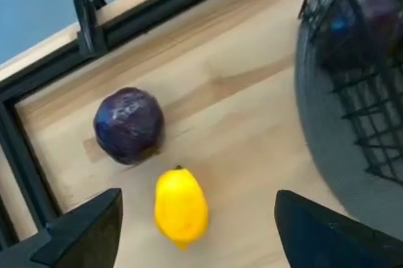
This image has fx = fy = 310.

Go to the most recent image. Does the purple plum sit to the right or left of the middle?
left
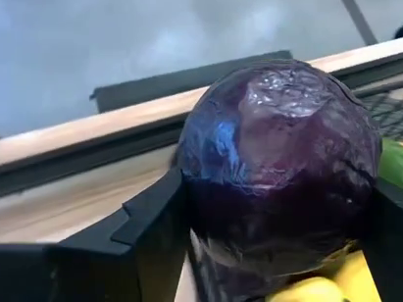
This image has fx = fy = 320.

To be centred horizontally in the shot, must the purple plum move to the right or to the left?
left
